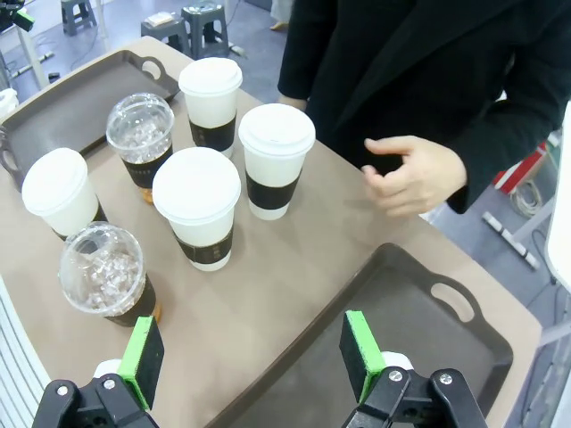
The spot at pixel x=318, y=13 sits 19.5 in from the camera.
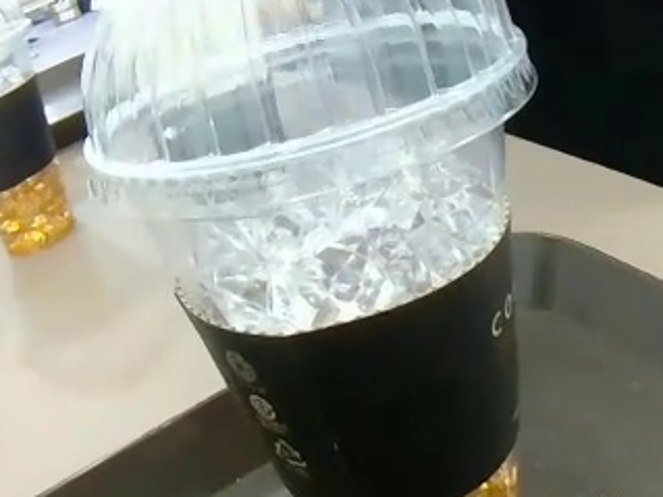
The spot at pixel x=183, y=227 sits 5.1 in from the camera.
